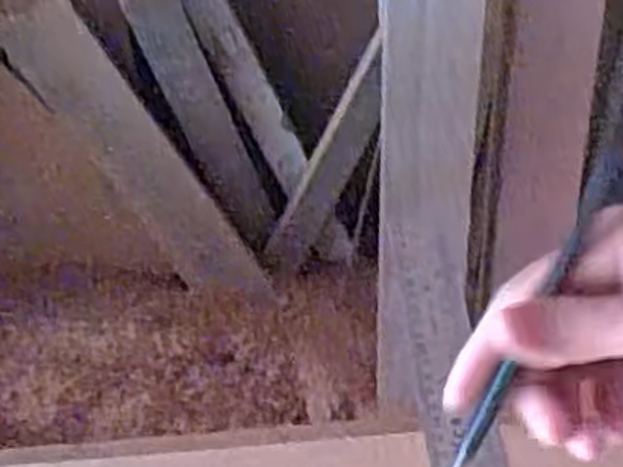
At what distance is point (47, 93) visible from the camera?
51.89 inches

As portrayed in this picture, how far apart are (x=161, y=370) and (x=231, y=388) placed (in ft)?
0.307

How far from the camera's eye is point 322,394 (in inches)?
52.74

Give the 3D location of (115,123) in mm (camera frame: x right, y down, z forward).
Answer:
(-256, -144, 1355)

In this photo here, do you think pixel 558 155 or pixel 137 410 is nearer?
pixel 137 410

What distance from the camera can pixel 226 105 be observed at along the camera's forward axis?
55.26 inches

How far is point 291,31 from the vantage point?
1.432 metres

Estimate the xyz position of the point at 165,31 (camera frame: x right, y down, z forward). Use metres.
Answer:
(-0.185, -0.259, 1.323)

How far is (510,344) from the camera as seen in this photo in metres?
0.355

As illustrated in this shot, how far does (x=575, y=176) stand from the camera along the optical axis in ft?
4.740

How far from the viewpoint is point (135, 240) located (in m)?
1.418

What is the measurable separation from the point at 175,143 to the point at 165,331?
256 millimetres

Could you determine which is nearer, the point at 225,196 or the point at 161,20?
the point at 161,20

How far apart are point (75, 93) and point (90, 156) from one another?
0.299 ft

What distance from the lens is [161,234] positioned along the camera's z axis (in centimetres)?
142.7

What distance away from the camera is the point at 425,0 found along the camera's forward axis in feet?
4.103

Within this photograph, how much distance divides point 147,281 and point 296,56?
1.245 feet

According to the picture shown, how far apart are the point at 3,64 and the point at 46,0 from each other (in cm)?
10.3

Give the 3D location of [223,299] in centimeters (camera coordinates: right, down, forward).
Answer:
(-12.6, 9.5, 145.6)

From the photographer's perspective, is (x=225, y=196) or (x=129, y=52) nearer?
(x=129, y=52)

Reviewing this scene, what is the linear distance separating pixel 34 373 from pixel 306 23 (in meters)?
0.599
